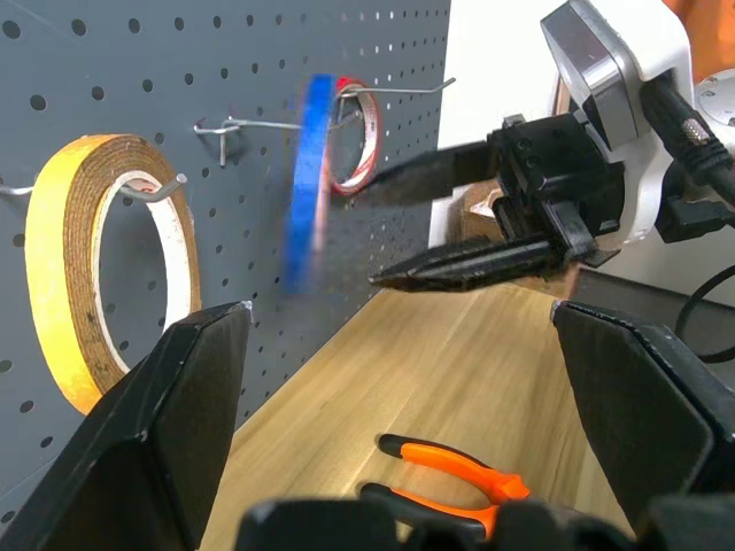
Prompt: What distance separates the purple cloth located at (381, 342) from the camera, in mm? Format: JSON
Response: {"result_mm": null}

Prompt: Between the point at (229, 107) and the point at (298, 487), what's the distance, in mm? Format: JSON
Response: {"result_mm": 251}

Prompt: Locate a metal hook with one point. Format: JSON
Response: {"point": [258, 125]}

Prompt: Where along the depth axis is the point at (415, 466), counting from the camera, in mm? Format: JSON
Response: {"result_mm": 324}

